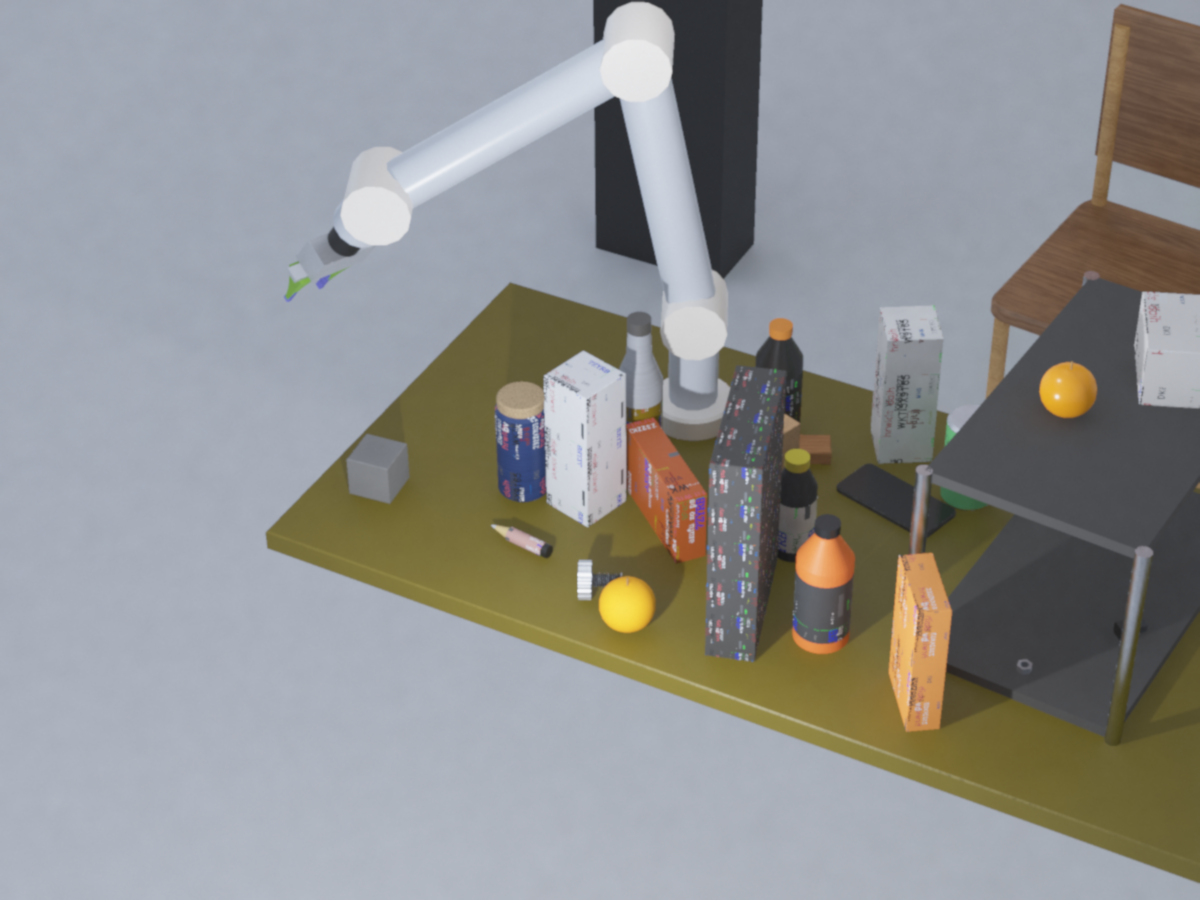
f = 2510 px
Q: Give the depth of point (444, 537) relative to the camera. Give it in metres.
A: 3.10
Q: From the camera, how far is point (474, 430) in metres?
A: 3.27
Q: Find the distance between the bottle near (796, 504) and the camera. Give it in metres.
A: 3.00
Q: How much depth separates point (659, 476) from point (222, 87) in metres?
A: 2.76
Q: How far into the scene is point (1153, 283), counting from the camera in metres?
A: 4.33
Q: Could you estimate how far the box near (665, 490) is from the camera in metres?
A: 3.02
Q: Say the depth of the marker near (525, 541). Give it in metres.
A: 3.07
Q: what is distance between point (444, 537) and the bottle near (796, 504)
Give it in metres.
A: 0.44
